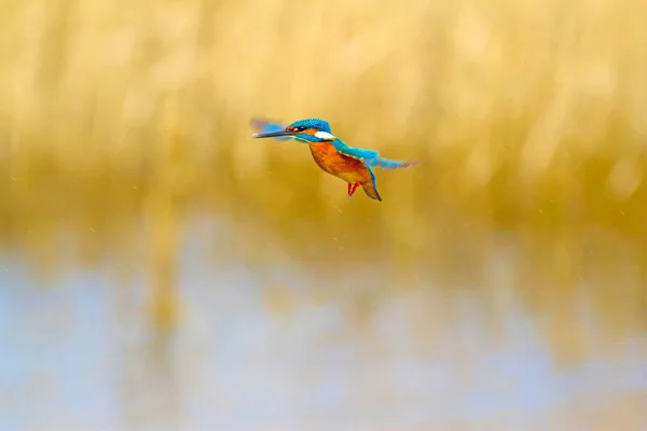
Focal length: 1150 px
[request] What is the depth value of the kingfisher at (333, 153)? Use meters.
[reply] 1.056
